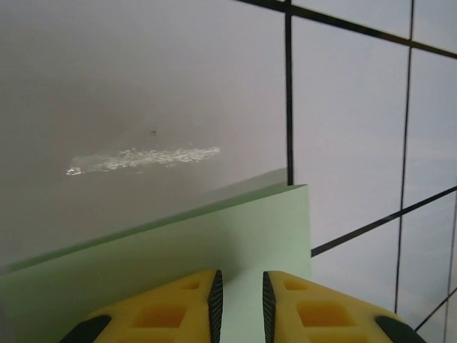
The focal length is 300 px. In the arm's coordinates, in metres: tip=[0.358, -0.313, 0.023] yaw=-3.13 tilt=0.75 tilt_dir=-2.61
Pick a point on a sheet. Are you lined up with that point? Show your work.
Sheet: pixel (188, 250)
Going straight down, the gripper lands at: (225, 273)
Error right in the picture ≈ -0.014 m
Error up in the picture ≈ 0.011 m
Picture right, in the arm's axes = (cos(yaw), sin(yaw)) = (cos(-3.13), sin(-3.13)) = (-1.000, -0.012)
Picture up, in the arm's axes = (-sin(yaw), cos(yaw)) = (0.012, -1.000)
Move = error right × picture right + error up × picture up = -0.014 × (-1.000, -0.012) + 0.011 × (0.012, -1.000) = (0.014, -0.011) m
New position = tip + move = (0.358, -0.313) + (0.014, -0.011) = (0.372, -0.324) m
Length of the move = √(0.014² + (-0.011)²) = 0.018 m
Lined up (within 0.02 m)? 0.018 < 0.02, so yes
